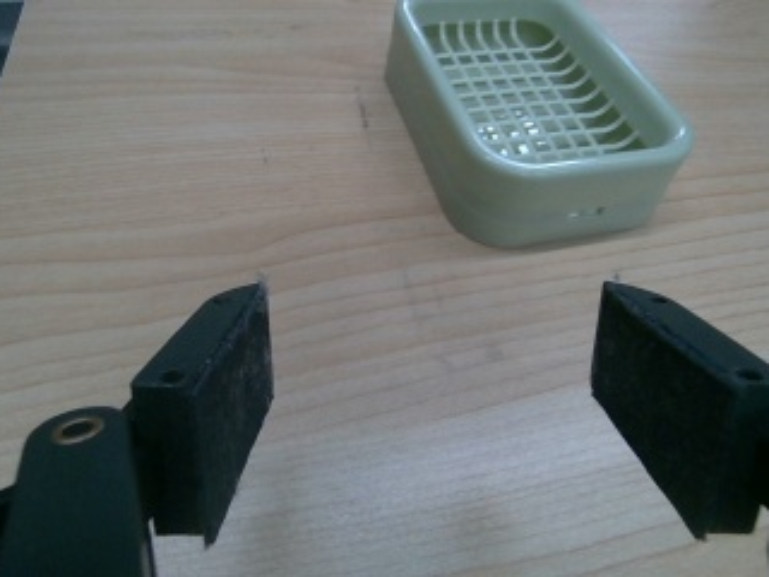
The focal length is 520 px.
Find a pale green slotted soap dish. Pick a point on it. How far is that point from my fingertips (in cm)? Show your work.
Where the fingertips would meet: at (424, 323), depth ≈ 11.4 cm
Pale green slotted soap dish: at (551, 138), depth ≈ 19.3 cm
Forward = object depth - fingertip depth = 19.3 - 11.4 = 7.9 cm
Right of the fingertips ≈ 5.4 cm
Down from the fingertips ≈ -6.3 cm
Total distance = √(forward² + right² + down²) = √(7.9² + 5.4² + (-6.3)²) = 11.5 cm
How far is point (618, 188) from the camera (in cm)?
17.6
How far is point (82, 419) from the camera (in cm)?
6.7
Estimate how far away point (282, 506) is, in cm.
13.1
